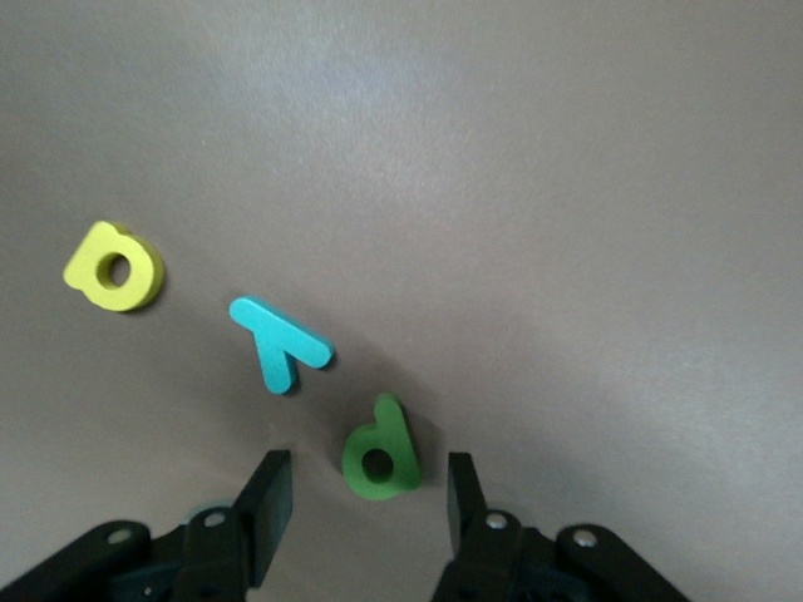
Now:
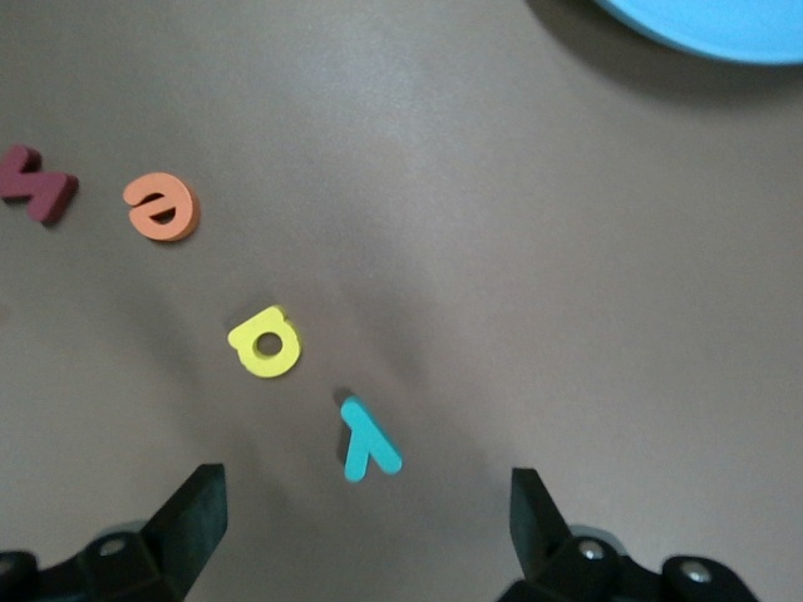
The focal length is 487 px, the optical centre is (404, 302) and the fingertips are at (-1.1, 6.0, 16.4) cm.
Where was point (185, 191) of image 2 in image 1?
out of view
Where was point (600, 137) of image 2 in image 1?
out of view
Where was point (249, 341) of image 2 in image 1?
[89, 274]
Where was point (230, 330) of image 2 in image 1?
[63, 268]
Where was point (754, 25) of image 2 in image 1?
out of view
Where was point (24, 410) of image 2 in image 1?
out of view
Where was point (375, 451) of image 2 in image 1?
[291, 347]
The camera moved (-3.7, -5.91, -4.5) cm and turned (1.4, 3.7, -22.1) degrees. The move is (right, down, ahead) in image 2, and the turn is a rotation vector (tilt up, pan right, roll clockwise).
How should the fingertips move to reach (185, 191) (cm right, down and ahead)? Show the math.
Match in image 1: out of view, so can't triangulate
Depth ≈ 18.4 cm
Right of the camera ≈ -8.4 cm
Down from the camera ≈ -4.3 cm
Offset = (right, down, depth) - fingertips = (-8.4, -4.3, 18.4) - (-1.1, 6.0, 16.4) = (-7.3, -10.3, 2.0) cm
Between the fingers? no
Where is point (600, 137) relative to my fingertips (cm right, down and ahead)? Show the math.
Match in image 1: out of view, so can't triangulate
Depth ≈ 19.6 cm
Right of the camera = (x - centre x) · depth / focal length = (600 - 404) · 19.6 / 487 = 7.9 cm
Down from the camera = (y - centre y) · depth / focal length = (137 - 302) · 19.6 / 487 = -6.6 cm
Offset = (right, down, depth) - fingertips = (7.9, -6.6, 19.6) - (-1.1, 6.0, 16.4) = (9.0, -12.6, 3.2) cm
Between the fingers? no
